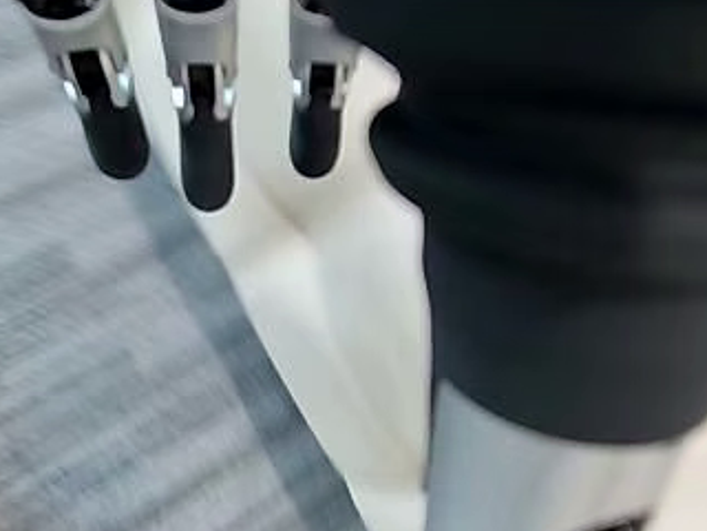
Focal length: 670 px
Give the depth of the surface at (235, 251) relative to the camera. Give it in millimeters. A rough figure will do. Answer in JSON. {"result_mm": 554}
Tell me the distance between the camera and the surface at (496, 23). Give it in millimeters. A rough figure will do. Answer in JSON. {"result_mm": 58}
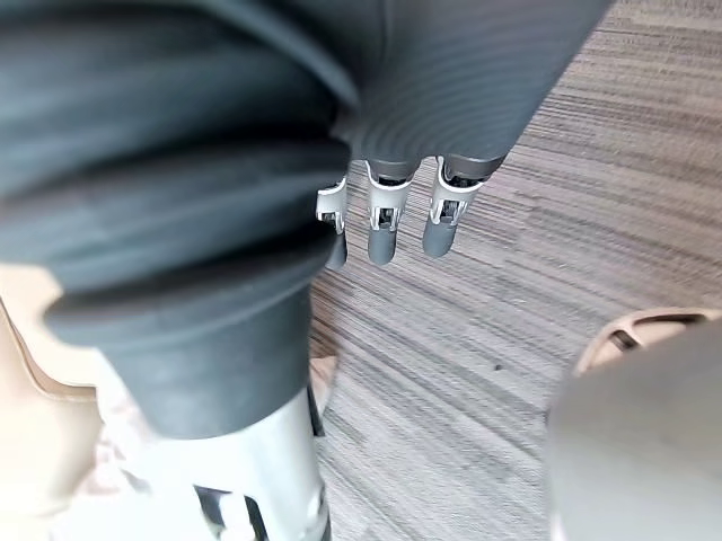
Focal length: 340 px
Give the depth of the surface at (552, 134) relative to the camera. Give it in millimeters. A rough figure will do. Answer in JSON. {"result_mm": 541}
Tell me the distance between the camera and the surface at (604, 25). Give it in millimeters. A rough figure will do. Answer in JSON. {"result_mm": 522}
